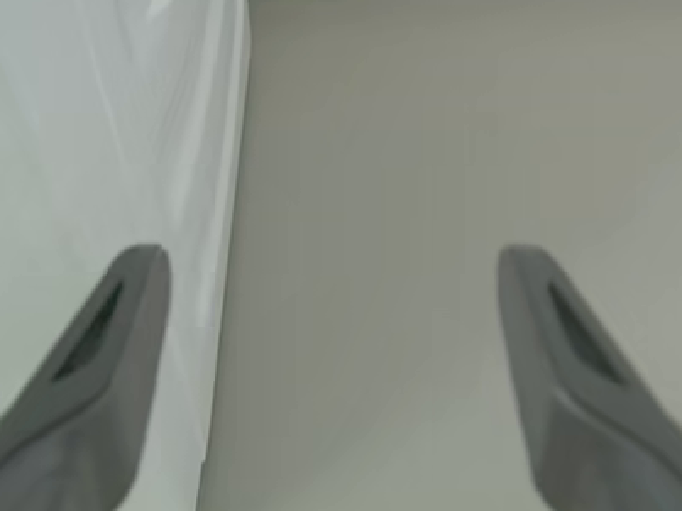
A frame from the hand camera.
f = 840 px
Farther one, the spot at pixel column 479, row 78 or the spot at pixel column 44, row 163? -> The spot at pixel column 479, row 78
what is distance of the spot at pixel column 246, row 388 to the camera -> 55.2 centimetres
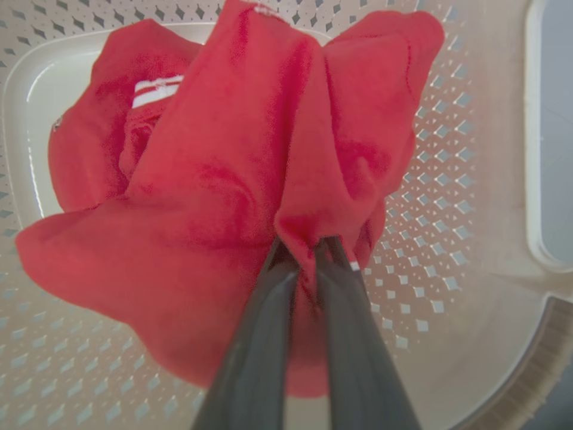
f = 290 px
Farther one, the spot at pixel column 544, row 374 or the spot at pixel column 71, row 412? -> The spot at pixel column 71, row 412
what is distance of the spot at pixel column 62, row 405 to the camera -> 15.7 centimetres
